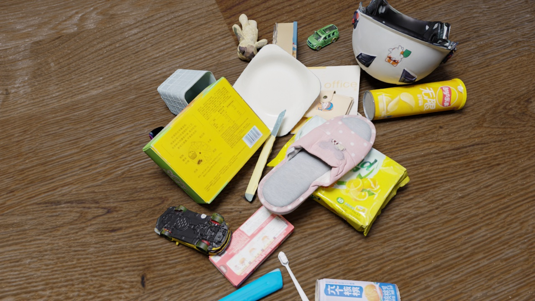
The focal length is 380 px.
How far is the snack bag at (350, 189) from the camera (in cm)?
76.7
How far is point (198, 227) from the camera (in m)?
0.698
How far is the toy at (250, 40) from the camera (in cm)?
99.6
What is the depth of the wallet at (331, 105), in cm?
86.1
